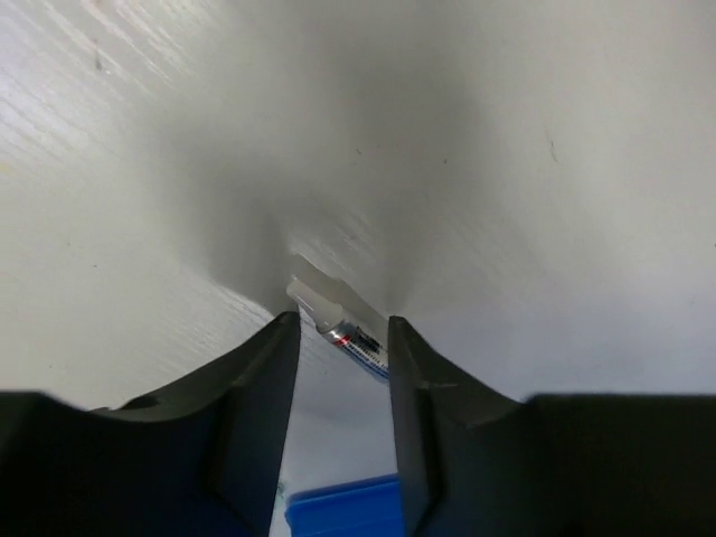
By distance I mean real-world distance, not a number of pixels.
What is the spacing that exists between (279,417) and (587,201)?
0.378 feet

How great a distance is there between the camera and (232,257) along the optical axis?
0.132 meters

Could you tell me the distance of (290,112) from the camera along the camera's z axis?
111mm

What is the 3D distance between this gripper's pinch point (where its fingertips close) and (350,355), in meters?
0.015

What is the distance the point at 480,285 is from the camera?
15.4cm

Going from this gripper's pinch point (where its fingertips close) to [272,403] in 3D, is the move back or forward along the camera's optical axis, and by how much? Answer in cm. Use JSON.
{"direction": "back", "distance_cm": 4.2}

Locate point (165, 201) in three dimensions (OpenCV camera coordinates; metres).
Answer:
(-0.053, -0.019, 0.119)

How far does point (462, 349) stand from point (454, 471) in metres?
0.119

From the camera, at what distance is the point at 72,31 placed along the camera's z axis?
94mm

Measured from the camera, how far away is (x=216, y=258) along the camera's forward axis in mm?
132

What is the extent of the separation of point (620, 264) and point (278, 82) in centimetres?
13.3

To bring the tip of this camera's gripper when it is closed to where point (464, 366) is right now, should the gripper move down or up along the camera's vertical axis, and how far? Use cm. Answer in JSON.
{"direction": "down", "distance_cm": 2.1}

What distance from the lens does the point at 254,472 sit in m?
0.091

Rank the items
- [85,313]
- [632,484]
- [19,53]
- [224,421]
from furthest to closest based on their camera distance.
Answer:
[85,313]
[19,53]
[224,421]
[632,484]

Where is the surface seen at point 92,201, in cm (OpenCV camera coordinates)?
(-7.1, -1.9, 11.6)

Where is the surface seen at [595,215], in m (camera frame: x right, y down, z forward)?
(0.078, -0.019, 0.144)

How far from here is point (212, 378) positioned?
87 mm

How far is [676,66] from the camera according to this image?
0.390 ft

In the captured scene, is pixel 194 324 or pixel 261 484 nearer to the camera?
pixel 261 484

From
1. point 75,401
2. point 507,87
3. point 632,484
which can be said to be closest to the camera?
point 632,484

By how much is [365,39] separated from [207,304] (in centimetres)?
9.1

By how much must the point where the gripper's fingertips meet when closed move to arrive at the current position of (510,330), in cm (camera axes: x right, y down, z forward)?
(6.5, 0.6, 2.0)

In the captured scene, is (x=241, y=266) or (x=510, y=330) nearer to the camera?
(x=241, y=266)

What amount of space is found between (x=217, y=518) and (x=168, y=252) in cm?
7.9

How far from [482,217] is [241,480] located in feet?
0.328

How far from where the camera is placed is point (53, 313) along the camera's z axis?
5.27 inches

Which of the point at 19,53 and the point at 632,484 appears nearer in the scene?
the point at 632,484
